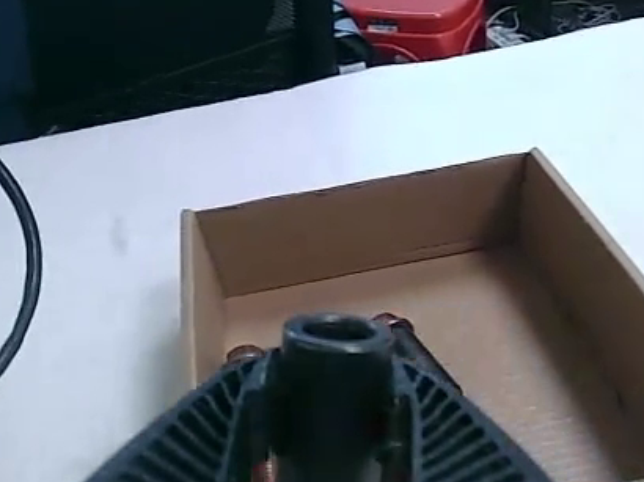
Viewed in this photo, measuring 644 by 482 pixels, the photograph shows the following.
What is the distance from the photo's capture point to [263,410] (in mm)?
121

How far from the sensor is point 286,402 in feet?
0.407

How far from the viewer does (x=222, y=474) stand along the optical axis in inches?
3.88

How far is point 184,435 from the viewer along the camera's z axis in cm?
10.5

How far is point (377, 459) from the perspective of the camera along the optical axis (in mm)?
128

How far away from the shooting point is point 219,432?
10.9 centimetres

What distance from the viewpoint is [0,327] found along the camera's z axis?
1.251 feet

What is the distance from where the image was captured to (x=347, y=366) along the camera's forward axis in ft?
0.388

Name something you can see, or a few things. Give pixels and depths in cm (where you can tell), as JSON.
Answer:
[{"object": "red container", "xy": [412, 5]}, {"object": "upright black sleeve", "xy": [329, 423], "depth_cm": 12.2}]
